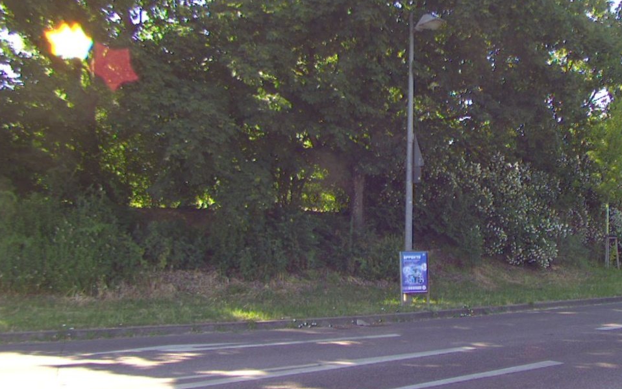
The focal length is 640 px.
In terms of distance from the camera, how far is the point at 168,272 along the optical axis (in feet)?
48.0

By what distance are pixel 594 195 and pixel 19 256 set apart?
20690 mm

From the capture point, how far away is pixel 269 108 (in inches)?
545

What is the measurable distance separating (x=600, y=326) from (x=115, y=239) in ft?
32.0

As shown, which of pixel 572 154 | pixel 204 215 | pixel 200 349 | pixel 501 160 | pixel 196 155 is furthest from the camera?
pixel 572 154

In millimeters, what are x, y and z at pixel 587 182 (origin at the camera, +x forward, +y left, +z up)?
(22422, -9988, 449)

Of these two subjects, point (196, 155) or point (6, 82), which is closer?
point (196, 155)

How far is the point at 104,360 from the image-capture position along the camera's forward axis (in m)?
8.35

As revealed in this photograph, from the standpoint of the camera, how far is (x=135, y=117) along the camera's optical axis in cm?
1291

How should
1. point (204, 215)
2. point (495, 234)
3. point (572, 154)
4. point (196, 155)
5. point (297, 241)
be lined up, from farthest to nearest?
point (572, 154) > point (495, 234) > point (204, 215) > point (297, 241) > point (196, 155)

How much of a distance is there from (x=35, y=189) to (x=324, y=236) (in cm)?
727

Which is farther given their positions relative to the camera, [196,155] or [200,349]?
[196,155]

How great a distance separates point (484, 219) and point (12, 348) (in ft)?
48.4

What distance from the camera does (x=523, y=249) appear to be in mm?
20031

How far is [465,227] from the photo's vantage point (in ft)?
65.2

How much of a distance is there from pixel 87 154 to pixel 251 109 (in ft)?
20.8

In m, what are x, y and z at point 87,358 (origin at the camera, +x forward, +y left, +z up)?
(8.56, 2.87, -2.05)

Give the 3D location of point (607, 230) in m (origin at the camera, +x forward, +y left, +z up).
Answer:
(24.13, -11.59, -1.34)

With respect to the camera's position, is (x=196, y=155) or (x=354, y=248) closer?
(x=196, y=155)

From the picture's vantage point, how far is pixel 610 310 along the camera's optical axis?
529 inches

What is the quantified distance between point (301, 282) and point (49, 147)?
7374 millimetres

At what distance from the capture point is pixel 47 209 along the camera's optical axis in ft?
47.1

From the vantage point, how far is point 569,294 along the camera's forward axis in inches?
615
